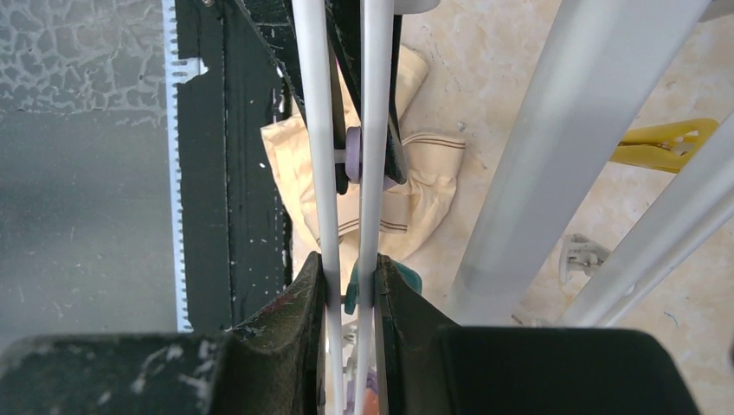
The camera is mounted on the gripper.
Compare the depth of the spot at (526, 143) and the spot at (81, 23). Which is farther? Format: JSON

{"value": "spot at (81, 23)"}

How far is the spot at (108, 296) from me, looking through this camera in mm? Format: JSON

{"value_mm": 425}

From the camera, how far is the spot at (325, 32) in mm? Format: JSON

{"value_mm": 80}

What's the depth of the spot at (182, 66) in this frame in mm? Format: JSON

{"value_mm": 377}

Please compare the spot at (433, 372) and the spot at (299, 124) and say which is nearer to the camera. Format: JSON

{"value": "spot at (433, 372)"}

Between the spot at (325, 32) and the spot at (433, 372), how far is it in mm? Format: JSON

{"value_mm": 70}

